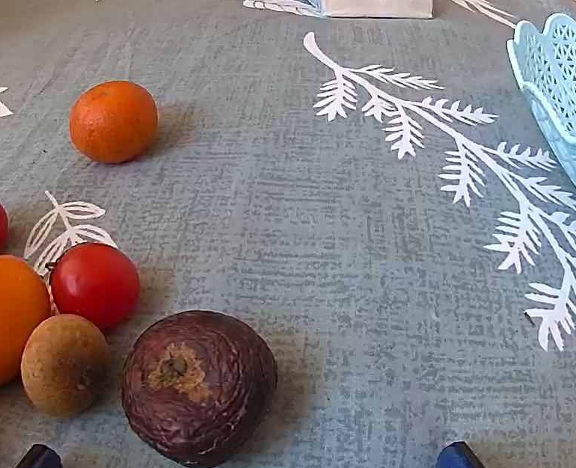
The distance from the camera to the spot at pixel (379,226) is 6.5 in.
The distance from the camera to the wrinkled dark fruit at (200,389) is 3.9 in.
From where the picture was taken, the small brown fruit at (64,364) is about 4.1 in away.
